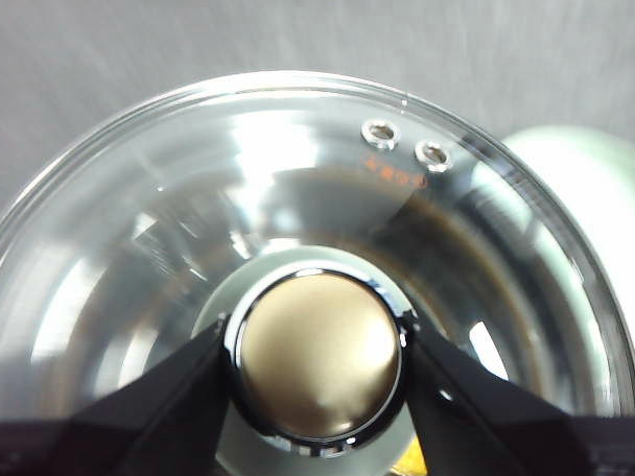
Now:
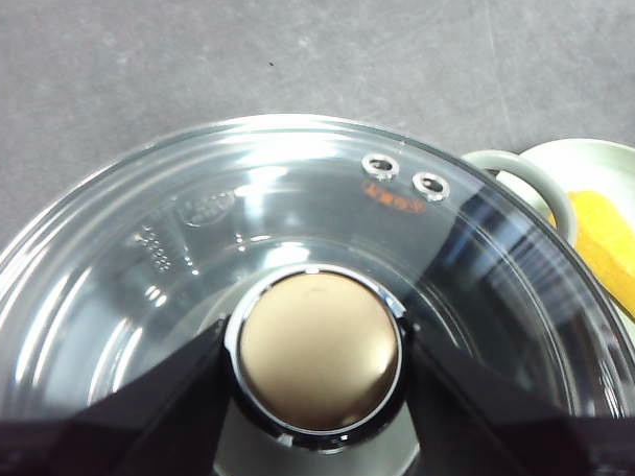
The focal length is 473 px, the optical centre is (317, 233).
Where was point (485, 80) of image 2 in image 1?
[459, 75]
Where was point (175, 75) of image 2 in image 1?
[160, 80]
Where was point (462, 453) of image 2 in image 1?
on the gripper
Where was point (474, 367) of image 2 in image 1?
on the gripper
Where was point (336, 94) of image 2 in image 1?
hidden
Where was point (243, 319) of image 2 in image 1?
moved
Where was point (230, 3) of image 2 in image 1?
[210, 9]
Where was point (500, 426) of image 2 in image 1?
on the gripper
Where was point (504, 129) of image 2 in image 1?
[480, 121]
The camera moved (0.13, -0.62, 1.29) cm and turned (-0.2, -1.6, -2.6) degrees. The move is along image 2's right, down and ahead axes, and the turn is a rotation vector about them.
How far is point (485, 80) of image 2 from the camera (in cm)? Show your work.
In image 1: (459, 75)
Lens distortion: small
Without the rotation = (459, 75) rotated by (0.2, 1.6, 2.6) degrees = (481, 79)
Parallax in x = 481 - 485 = -4 px, too small to triangulate
Depth ≈ 42.7 cm
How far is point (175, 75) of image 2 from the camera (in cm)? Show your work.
In image 1: (160, 80)
Lens distortion: small
Without the rotation = (160, 80) rotated by (0.2, 1.6, 2.6) degrees = (181, 73)
Parallax in x = 181 - 175 = 6 px, too small to triangulate
Depth ≈ 40.0 cm
